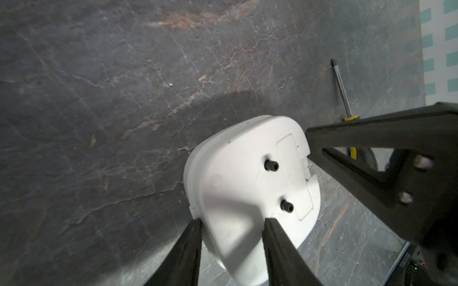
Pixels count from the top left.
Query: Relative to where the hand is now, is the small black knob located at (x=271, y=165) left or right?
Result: right
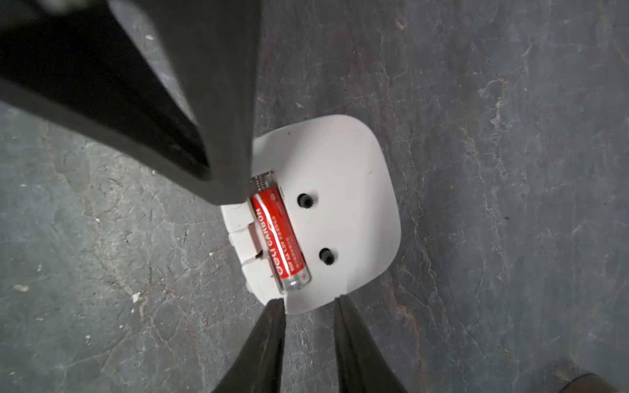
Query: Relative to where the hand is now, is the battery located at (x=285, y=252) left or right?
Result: left
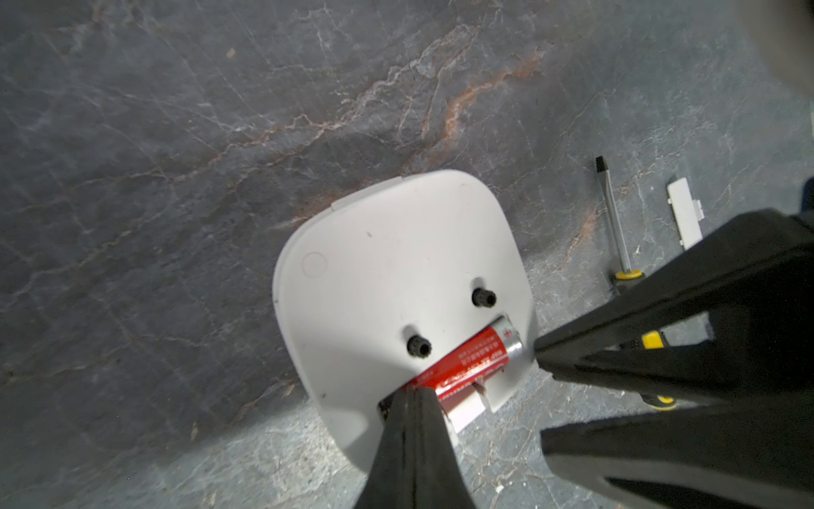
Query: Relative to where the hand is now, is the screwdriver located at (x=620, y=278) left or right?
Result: right
